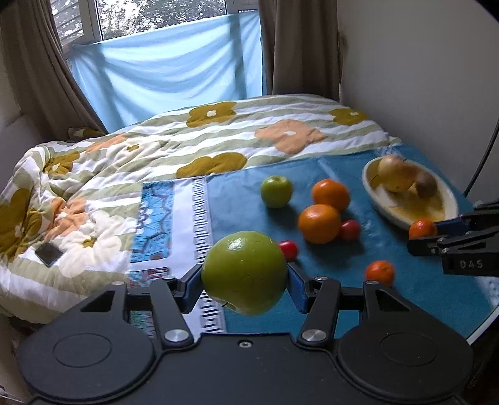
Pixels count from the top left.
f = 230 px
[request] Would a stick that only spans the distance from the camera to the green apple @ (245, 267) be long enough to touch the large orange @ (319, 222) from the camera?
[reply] no
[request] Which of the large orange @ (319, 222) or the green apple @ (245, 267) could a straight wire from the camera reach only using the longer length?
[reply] the large orange
